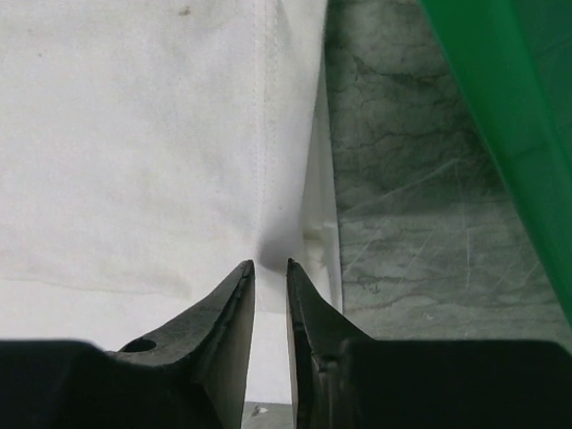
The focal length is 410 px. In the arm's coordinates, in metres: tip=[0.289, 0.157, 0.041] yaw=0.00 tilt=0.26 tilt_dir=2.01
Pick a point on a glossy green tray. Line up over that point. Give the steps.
Glossy green tray: at (528, 122)
Where the gripper would land: (276, 235)
Error right in the image ≈ 0.055 m
Error up in the image ≈ 0.074 m
Image right, in the arm's axes = (cos(yaw), sin(yaw)) = (cos(0.00), sin(0.00)) = (1.000, 0.000)
Image up, in the arm's axes = (-sin(yaw), cos(yaw)) = (0.000, 1.000)
Move = error right × image right + error up × image up = 0.055 × (1.000, 0.000) + 0.074 × (0.000, 1.000) = (0.055, 0.074) m
Target = tip + move = (0.289, 0.157) + (0.055, 0.074) = (0.344, 0.231) m
Distance to move = √(0.055² + 0.074²) = 0.092 m
Lined up already (within 0.02 m)? 0.092 ≥ 0.02, so no
